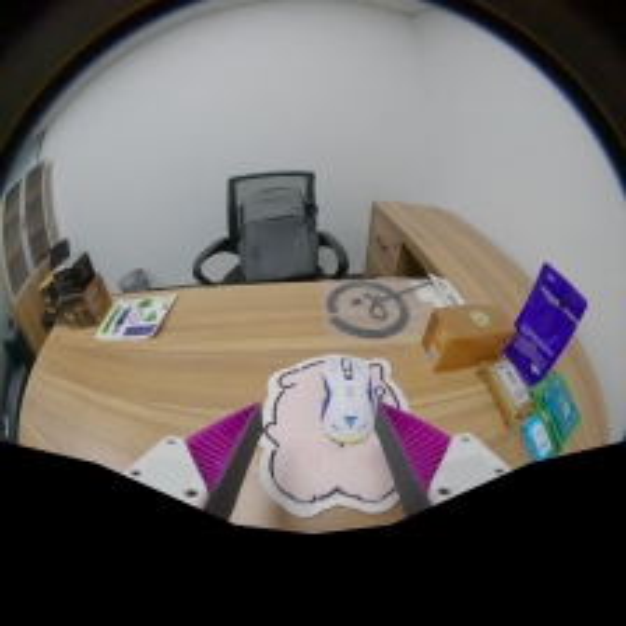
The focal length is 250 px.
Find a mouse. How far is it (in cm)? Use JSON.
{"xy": [347, 406], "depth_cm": 26.2}
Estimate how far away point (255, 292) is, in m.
0.501
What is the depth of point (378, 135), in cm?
120.2
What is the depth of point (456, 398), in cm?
29.7
